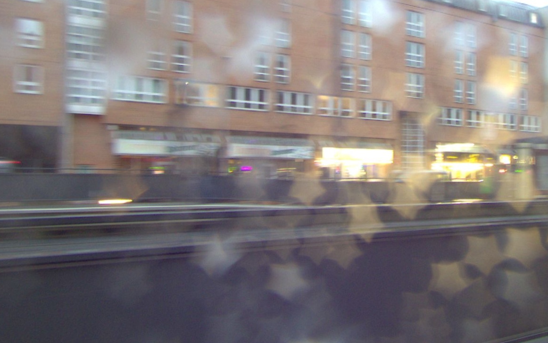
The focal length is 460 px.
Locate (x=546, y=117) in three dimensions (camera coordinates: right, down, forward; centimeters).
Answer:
(3013, -570, 4808)

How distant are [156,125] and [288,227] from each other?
26.6m

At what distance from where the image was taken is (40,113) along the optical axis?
102 feet

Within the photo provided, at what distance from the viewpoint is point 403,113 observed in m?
43.3

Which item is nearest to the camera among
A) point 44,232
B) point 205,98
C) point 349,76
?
point 44,232

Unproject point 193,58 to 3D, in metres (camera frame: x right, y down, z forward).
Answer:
(-5.68, -7.84, 34.45)

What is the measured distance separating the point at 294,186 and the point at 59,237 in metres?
7.83

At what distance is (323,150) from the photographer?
37893mm

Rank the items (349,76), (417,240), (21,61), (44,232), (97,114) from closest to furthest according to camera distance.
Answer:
(417,240)
(44,232)
(21,61)
(97,114)
(349,76)

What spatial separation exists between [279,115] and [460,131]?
2232 cm

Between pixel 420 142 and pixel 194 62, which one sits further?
pixel 420 142

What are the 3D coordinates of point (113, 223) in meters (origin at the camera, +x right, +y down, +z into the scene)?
(-3.45, 1.09, 10.66)

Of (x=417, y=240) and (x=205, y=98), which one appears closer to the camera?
(x=417, y=240)

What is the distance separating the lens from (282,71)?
39040 millimetres

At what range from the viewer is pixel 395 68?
4104 centimetres

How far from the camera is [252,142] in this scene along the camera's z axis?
35.6m

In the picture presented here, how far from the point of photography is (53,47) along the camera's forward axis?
103 ft

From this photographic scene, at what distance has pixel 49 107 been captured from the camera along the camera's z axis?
31.2 metres

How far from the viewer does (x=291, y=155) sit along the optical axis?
38350 mm

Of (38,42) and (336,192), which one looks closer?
(336,192)

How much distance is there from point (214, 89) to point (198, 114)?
2.24 m

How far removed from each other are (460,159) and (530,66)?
49.0 feet

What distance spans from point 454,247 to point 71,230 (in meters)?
7.87
